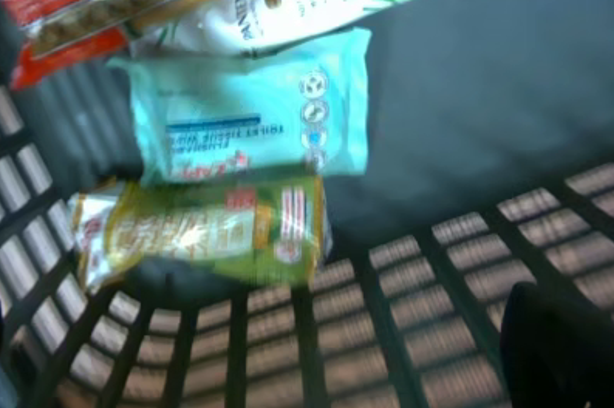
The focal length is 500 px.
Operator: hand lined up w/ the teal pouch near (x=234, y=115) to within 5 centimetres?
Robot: yes
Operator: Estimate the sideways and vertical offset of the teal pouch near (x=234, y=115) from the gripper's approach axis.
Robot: 0.3 centimetres to the left, then 3.1 centimetres down
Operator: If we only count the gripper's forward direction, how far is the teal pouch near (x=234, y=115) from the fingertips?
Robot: 16.0 centimetres
